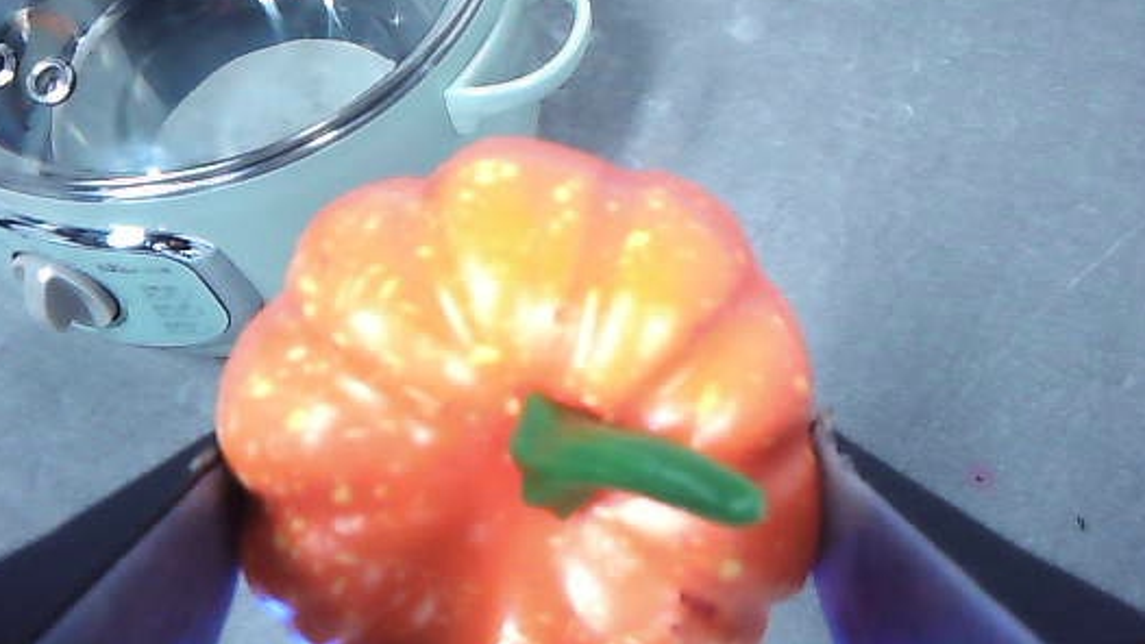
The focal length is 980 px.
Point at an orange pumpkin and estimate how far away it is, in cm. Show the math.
Location: (469, 288)
Opposite edges: (224, 457), (809, 423)
Apparent size = √((809 − 224)² + (457 − 423)²) = 586 px
Actual size ≈ 6.4 cm
Depth = focal length × actual size ÷ apparent size = 980 × 6.4 ÷ 586 = 10.7 cm
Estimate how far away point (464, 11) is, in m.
0.342
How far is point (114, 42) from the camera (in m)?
0.462
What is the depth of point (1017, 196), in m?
0.442
